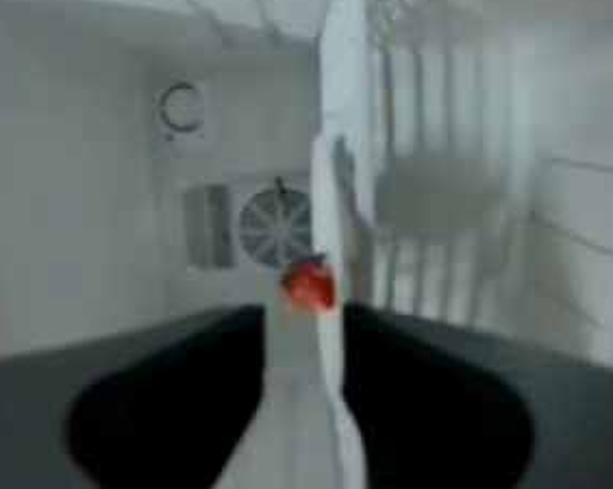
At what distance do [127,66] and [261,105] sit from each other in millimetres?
126

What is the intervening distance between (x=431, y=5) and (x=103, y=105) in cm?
24.6

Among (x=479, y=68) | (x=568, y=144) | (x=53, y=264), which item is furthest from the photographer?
(x=479, y=68)

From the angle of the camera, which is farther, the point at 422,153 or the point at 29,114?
the point at 422,153

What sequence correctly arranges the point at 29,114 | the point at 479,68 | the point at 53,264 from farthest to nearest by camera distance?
1. the point at 479,68
2. the point at 53,264
3. the point at 29,114

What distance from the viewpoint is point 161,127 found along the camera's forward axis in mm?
280

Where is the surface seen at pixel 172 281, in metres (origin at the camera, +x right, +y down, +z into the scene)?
(-0.138, 0.043, 0.337)

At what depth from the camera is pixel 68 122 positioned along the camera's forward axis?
0.173 metres

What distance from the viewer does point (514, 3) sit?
0.495ft

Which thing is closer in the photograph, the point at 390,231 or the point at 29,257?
the point at 29,257

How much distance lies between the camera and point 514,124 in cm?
29.2

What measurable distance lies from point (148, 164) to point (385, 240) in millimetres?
246

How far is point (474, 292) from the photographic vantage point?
0.359 m

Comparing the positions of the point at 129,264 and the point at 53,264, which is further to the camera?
the point at 129,264

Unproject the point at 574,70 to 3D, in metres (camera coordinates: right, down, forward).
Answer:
(0.226, -0.127, 0.200)

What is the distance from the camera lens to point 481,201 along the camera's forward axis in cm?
32.1

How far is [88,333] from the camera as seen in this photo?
213mm

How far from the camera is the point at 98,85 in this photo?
0.642ft

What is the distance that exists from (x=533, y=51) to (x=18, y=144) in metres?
0.412

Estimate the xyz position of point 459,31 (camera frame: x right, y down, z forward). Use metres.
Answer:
(0.128, -0.165, 0.213)

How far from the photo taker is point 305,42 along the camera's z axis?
0.762 feet

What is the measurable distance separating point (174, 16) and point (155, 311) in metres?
0.267

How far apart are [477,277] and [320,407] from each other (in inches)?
8.35
